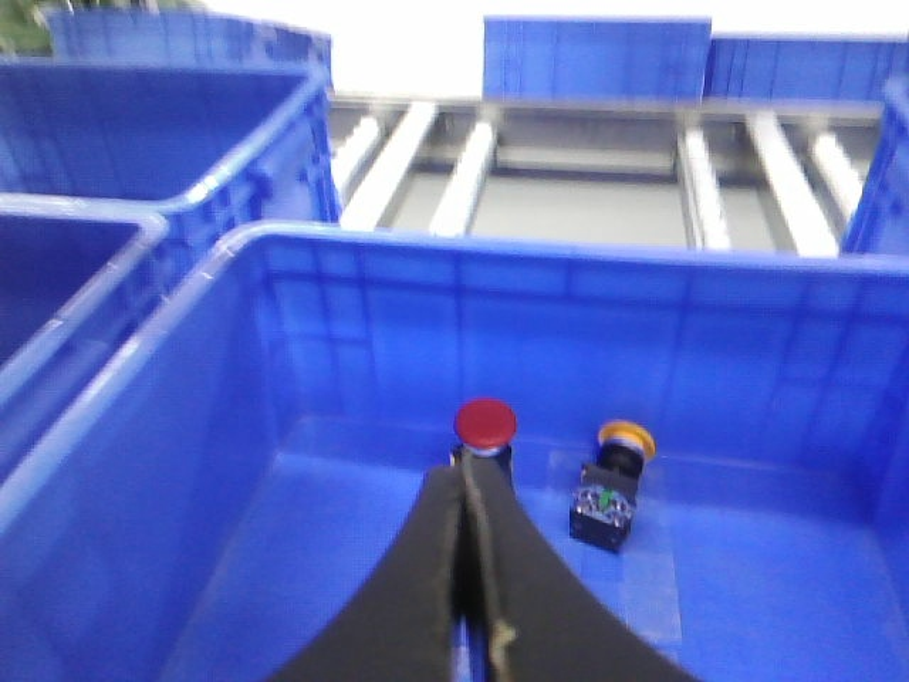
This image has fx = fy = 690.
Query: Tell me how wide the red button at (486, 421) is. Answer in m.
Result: The red button at (486, 421): about 0.036 m.
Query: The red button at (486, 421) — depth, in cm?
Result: Depth: 40.0 cm.
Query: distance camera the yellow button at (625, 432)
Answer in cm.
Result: 43.8 cm from the camera.
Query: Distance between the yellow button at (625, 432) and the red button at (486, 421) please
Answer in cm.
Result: Roughly 9.8 cm.
